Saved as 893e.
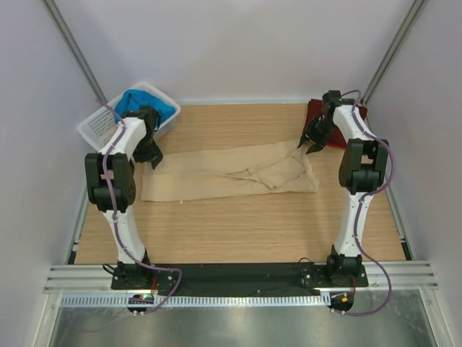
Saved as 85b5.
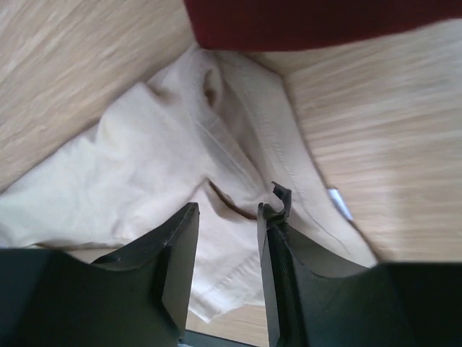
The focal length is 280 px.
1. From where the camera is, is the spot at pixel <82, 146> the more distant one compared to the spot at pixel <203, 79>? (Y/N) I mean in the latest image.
Y.
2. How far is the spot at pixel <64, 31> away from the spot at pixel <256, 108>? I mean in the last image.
0.118m.
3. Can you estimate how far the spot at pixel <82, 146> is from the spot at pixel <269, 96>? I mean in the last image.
0.170m.
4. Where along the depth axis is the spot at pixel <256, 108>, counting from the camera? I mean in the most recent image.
0.145m.
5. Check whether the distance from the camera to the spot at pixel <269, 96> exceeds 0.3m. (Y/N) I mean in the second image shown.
N.
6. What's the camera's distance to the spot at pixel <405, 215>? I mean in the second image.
0.168m.
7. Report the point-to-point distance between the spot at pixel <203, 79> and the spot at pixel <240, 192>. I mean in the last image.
0.070m.
